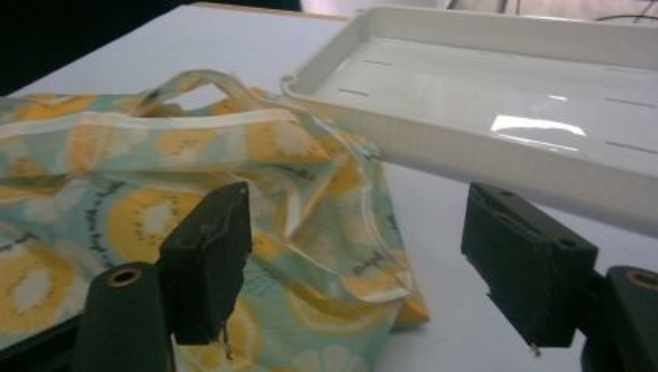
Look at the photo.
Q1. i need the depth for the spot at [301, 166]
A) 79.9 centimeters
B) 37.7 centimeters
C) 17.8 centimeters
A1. C

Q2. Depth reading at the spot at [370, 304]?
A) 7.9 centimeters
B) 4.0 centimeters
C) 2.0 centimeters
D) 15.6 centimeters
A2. D

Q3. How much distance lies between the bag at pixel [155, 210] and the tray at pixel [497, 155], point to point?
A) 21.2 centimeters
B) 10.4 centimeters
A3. A

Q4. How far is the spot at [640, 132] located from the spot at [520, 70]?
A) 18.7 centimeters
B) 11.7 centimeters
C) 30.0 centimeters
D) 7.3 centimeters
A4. B

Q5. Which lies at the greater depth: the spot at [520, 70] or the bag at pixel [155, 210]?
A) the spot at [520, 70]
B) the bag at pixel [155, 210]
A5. A

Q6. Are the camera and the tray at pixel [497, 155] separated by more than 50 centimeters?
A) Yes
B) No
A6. B

